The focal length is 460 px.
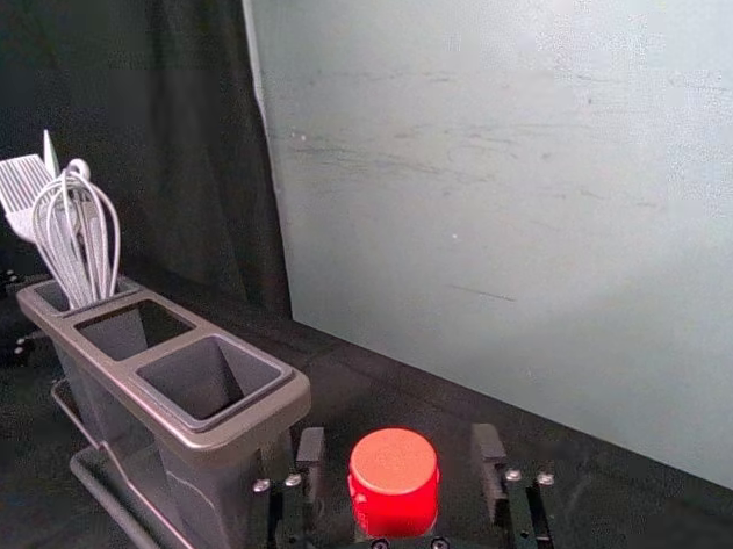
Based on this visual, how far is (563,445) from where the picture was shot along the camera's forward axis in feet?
1.234

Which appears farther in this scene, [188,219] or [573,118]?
[188,219]

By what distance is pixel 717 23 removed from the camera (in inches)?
18.33

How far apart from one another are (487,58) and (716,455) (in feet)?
2.040

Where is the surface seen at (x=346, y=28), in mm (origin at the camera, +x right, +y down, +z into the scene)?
(-31, -393, 725)

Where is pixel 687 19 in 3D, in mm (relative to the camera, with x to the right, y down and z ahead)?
(338, -270, 478)

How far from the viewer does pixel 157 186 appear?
862 mm

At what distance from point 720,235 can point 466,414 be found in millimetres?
381

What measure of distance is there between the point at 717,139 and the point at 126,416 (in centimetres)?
63.1

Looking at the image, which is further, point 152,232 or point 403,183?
point 152,232

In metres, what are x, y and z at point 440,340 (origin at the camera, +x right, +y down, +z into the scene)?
(0.136, 0.121, 0.839)

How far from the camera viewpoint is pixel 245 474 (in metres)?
0.198

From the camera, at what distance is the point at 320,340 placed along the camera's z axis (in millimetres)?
531

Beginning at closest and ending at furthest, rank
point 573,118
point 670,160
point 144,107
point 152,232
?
1. point 670,160
2. point 573,118
3. point 144,107
4. point 152,232

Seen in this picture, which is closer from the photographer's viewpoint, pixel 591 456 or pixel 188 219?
pixel 591 456

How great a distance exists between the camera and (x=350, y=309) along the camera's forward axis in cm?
95.5

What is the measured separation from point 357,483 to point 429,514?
0.028m

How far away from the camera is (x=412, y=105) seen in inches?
27.71

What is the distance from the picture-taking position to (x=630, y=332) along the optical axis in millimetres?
627

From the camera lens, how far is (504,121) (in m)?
0.629

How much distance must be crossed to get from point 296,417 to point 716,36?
0.568 m

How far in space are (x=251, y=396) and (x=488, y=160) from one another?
0.565 meters

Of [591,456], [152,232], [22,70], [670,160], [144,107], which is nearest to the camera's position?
[591,456]
